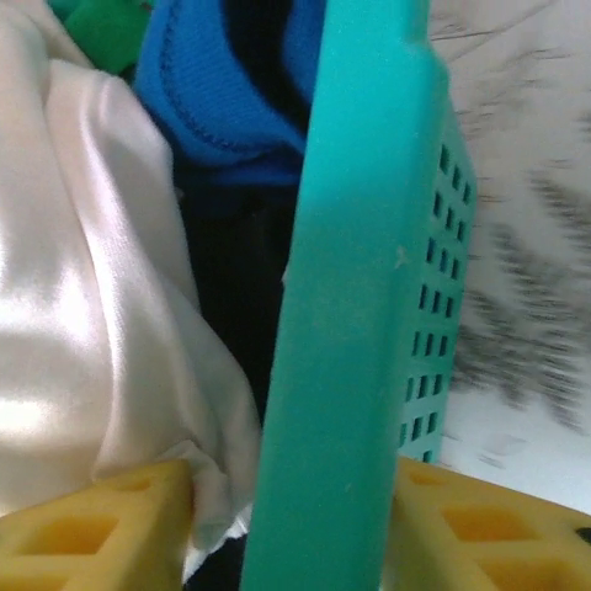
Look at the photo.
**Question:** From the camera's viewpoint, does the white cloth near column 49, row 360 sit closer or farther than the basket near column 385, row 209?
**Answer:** farther

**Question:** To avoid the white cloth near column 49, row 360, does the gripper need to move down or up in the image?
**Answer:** down

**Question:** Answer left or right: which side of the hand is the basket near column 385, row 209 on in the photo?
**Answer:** right

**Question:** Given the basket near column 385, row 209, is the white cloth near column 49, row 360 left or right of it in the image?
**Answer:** left

